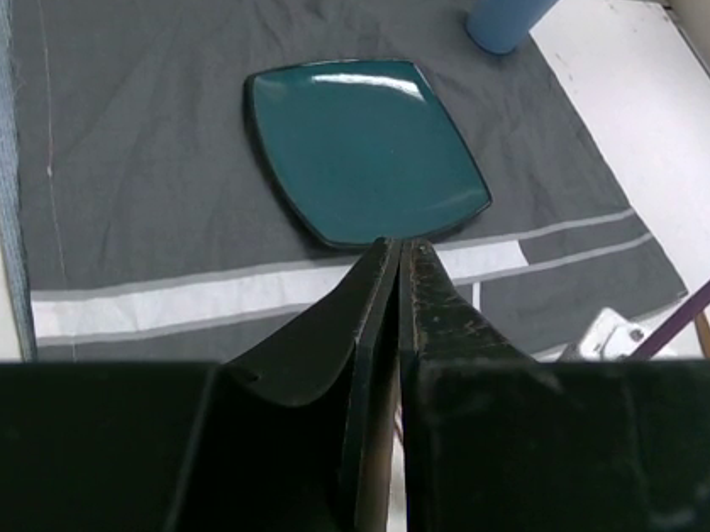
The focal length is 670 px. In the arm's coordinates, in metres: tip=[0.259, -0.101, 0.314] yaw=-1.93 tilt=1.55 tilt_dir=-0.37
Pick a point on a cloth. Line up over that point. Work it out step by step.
Cloth: pixel (166, 251)
Where the gripper would land: (201, 511)
Error right in the image ≈ -0.054 m
Error up in the image ≈ 0.154 m
Image right, in the arm's axes = (cos(yaw), sin(yaw)) = (cos(-1.93), sin(-1.93)) = (-0.352, -0.936)
Image up, in the arm's axes = (-sin(yaw), cos(yaw)) = (0.936, -0.352)
Move = error right * image right + error up * image up = -0.054 * (-0.352, -0.936) + 0.154 * (0.936, -0.352) = (0.163, -0.004) m
Goal = tip + move = (0.259, -0.101) + (0.163, -0.004) = (0.422, -0.105) m
Distance to move = sqrt(0.163^2 + (-0.004)^2) = 0.163 m
Lined up already (within 0.02 m)? 0.163 >= 0.02, so no
